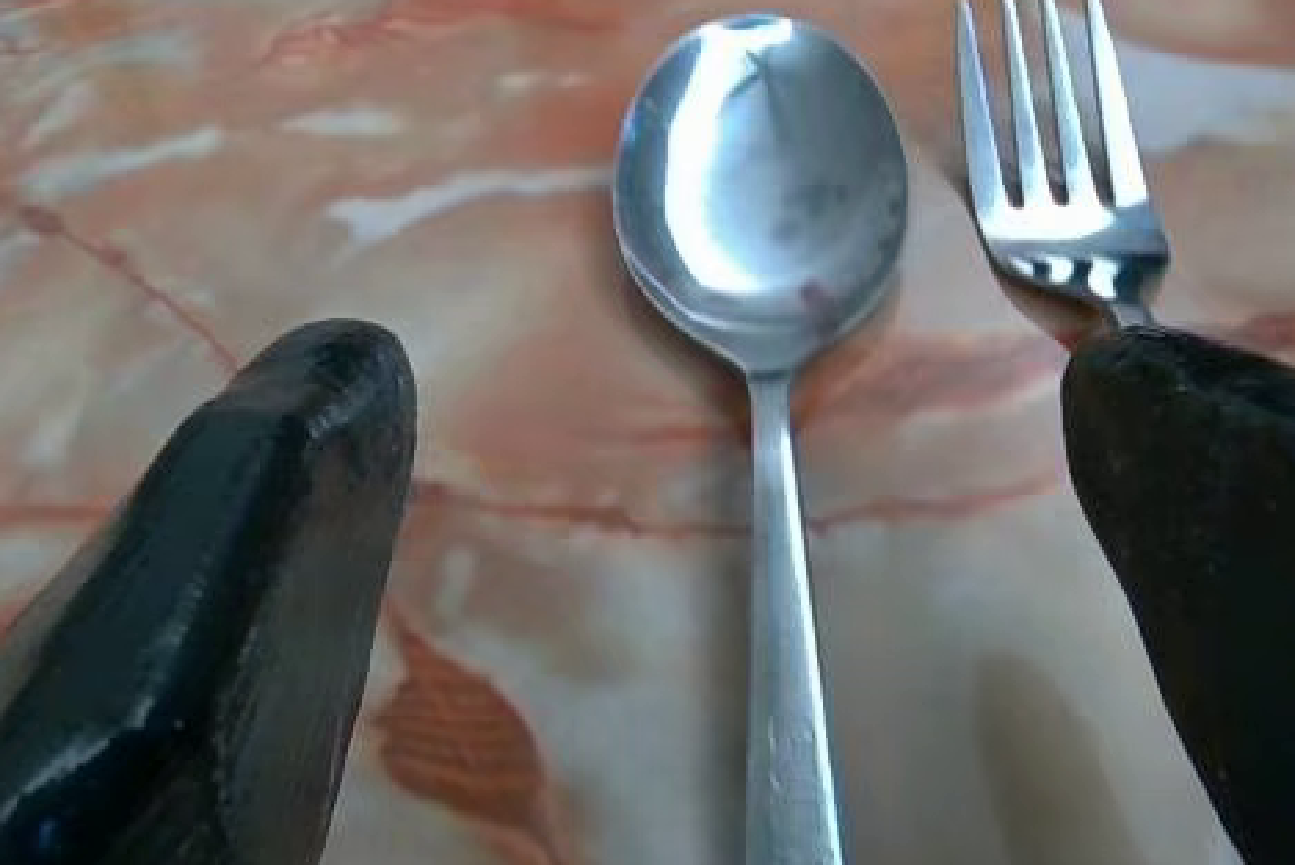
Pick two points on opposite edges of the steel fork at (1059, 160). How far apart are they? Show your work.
Actual size ≈ 2.6 cm
Opposite edges: (969, 185), (1134, 140)
Size in the image = √((1134 - 969)² + (185 - 140)²) = 171 px
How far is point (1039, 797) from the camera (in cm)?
10.8
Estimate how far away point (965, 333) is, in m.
0.150
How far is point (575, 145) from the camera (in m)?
0.193
